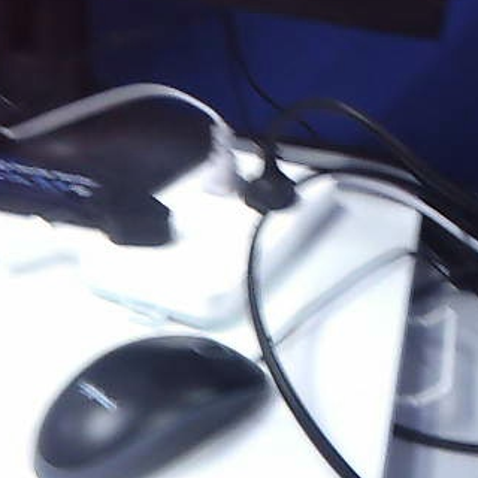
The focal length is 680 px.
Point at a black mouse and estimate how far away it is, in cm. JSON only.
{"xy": [141, 410], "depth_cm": 28.3}
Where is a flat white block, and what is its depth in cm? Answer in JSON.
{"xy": [223, 260], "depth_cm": 39.1}
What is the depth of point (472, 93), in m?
0.587
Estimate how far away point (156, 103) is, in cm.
63.2
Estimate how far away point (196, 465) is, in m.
0.299
